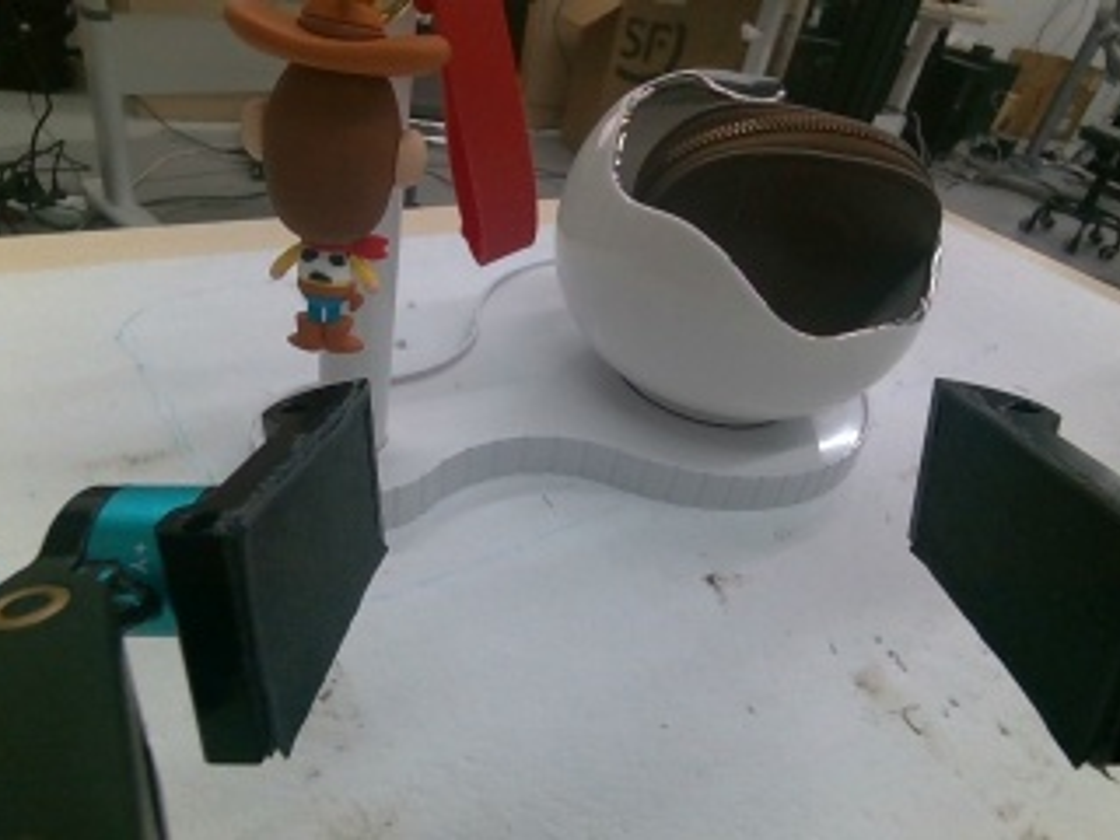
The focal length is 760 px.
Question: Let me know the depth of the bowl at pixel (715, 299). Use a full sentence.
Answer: The bowl at pixel (715, 299) has a depth from the camera of 226 millimeters.

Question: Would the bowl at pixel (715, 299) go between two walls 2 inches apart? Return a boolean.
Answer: False

